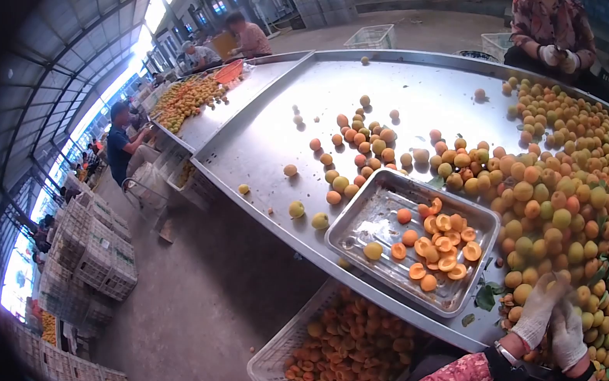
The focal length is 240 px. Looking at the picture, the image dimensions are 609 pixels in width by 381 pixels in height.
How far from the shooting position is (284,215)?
71.8cm

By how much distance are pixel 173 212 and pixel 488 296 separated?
2056 mm

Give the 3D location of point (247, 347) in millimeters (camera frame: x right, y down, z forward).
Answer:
(-286, 715, 904)

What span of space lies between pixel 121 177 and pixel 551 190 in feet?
9.61

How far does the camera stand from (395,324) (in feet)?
1.75

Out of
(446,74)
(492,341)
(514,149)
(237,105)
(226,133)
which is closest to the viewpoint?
(492,341)

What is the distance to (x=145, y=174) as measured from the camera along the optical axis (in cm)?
178.1

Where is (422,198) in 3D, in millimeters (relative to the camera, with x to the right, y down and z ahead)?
(290, 20, 535)

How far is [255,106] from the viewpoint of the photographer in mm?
1241

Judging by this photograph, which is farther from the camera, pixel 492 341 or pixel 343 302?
pixel 343 302

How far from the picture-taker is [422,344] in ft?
1.56

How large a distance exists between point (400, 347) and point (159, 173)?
206.5cm

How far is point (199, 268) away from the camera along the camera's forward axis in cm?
129.6

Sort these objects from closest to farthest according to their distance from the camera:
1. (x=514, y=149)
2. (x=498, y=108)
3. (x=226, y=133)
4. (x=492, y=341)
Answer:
(x=492, y=341), (x=514, y=149), (x=498, y=108), (x=226, y=133)

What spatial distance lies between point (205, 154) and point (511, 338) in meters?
1.33

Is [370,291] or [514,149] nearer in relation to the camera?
[370,291]

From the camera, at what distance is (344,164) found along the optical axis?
76.2 centimetres

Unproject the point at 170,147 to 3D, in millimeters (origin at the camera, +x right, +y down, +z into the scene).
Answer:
(-1317, -402, 2017)

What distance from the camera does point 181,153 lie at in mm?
1816

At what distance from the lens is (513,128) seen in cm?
52.4

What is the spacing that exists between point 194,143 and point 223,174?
0.55 metres

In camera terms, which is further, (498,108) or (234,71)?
(234,71)

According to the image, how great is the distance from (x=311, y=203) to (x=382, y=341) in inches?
17.96
